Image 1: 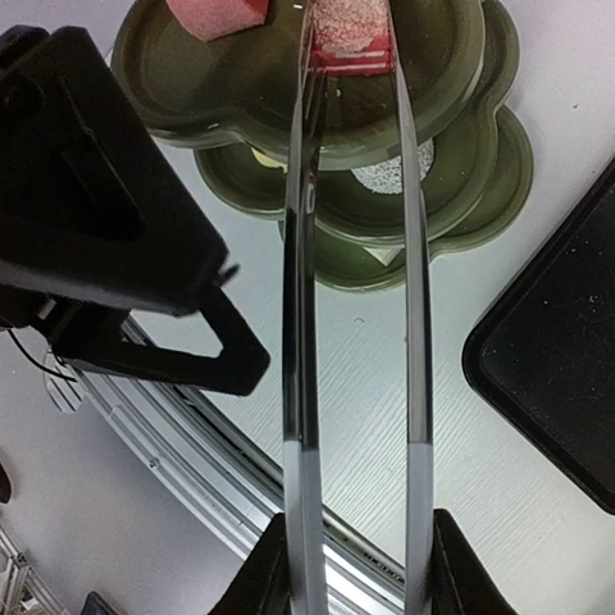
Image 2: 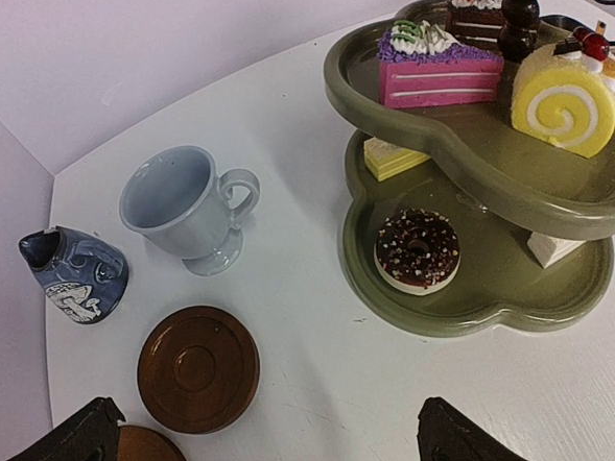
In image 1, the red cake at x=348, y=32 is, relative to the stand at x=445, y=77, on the left.
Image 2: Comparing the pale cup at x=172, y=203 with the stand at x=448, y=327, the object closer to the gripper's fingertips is the stand.
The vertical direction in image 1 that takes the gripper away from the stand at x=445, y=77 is down.
